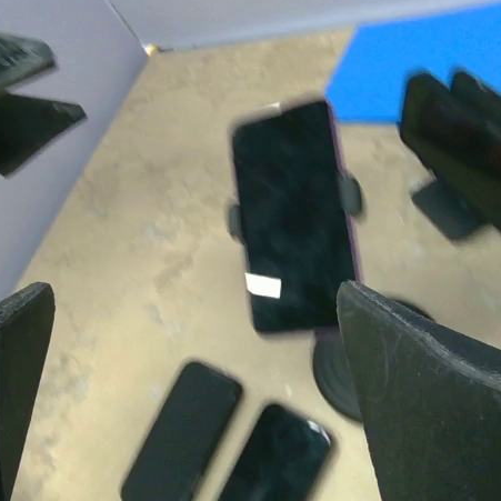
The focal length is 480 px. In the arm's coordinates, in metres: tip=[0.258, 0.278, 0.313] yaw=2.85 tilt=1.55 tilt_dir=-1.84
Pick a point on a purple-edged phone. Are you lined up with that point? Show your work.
Purple-edged phone: at (297, 234)
Where the gripper would land if lowered straight down: (410, 471)
Gap right in the image ≈ -0.003 m
Gap up in the image ≈ 0.103 m
Image right, in the arm's axes = (cos(yaw), sin(yaw)) = (cos(2.85), sin(2.85)) = (-0.958, 0.287)
Image up, in the arm's axes = (-sin(yaw), cos(yaw)) = (-0.287, -0.958)
Move = gap right × image right + gap up × image up = -0.003 × (-0.958, 0.287) + 0.103 × (-0.287, -0.958) = (-0.027, -0.100) m
Goal = tip + move = (0.258, 0.278) + (-0.027, -0.100) = (0.231, 0.178) m
Distance to move = √((-0.027)² + (-0.100)²) = 0.104 m
Lined up (within 0.02 m)? 0.104 ≥ 0.02, so no
